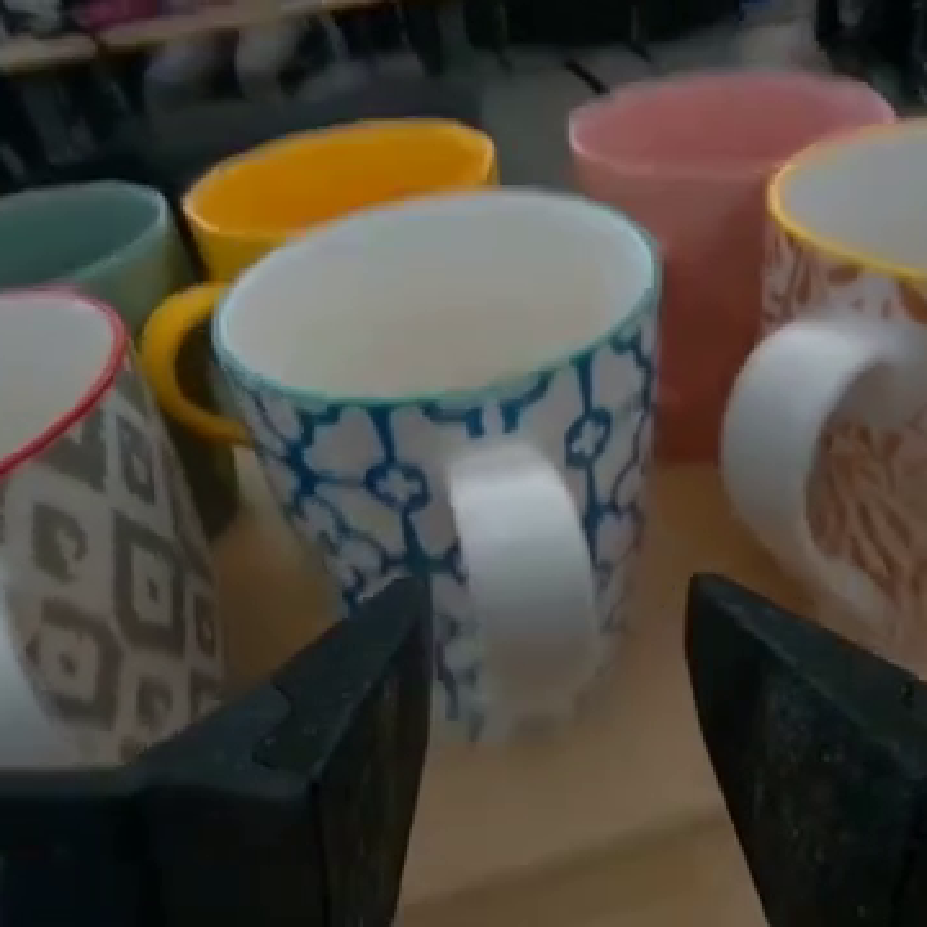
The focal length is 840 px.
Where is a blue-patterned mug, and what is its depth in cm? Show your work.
Pixel: (431, 338)
Edge pixels: (323, 229), (626, 573)
Span in pixels = √((626 − 323)² + (573 − 229)²) = 458 px
Physical span ≈ 9.7 cm
Distance from the camera = focal length × physical span ÷ span in pixels = 840 × 9.7 ÷ 458 = 17.8 cm
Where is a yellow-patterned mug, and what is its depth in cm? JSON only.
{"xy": [328, 171], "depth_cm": 25.9}
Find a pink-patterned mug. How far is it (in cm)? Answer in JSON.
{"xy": [683, 142], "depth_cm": 25.8}
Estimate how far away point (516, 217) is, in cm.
17.7
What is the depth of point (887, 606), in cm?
19.4
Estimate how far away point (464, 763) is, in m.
0.186
